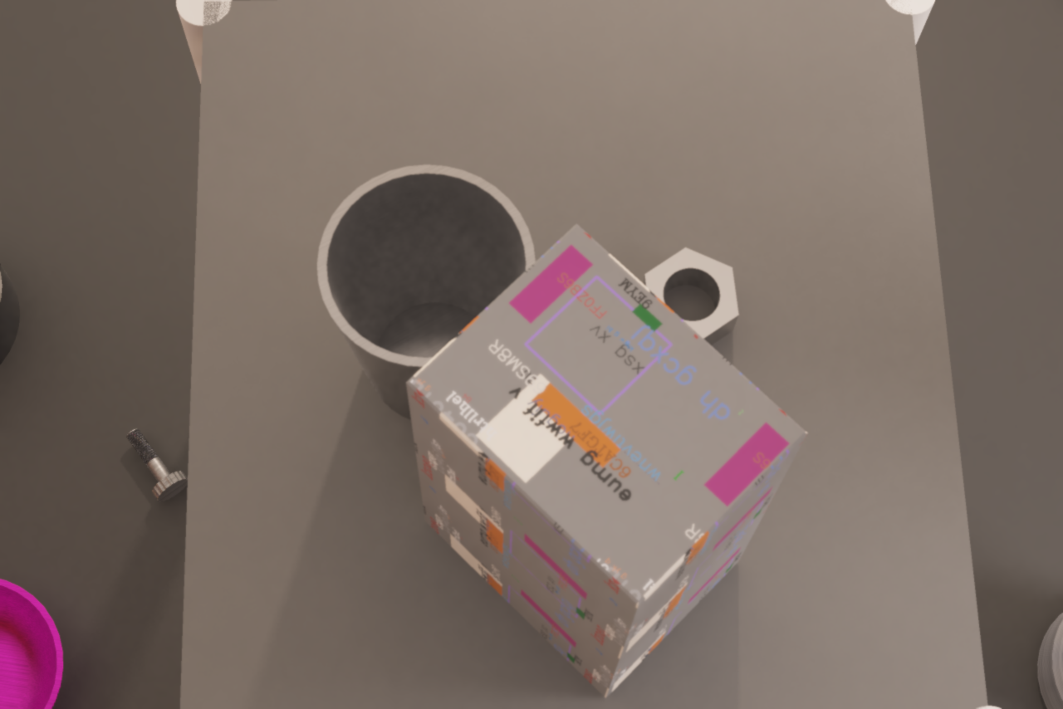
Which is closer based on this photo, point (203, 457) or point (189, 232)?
point (203, 457)

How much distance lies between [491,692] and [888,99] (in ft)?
0.905

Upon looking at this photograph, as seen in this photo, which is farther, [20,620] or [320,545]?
[20,620]

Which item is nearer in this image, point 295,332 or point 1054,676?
point 295,332

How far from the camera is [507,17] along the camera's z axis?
2.411 feet

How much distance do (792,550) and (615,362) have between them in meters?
0.172

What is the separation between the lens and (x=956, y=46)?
1.083 m

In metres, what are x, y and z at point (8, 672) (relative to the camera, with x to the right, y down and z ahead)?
(-0.265, 0.161, 0.948)

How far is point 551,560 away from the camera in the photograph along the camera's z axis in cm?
54.5

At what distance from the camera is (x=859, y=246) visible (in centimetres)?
70.5

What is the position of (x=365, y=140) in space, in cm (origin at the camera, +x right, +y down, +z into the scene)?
(-6.3, -8.2, 71.6)

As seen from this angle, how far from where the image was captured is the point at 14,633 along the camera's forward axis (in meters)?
0.953

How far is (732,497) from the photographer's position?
510 mm

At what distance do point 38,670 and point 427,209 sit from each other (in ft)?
1.428

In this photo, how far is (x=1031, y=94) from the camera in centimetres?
107.3

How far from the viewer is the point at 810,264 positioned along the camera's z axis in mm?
702

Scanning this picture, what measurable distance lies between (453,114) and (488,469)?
0.775 feet
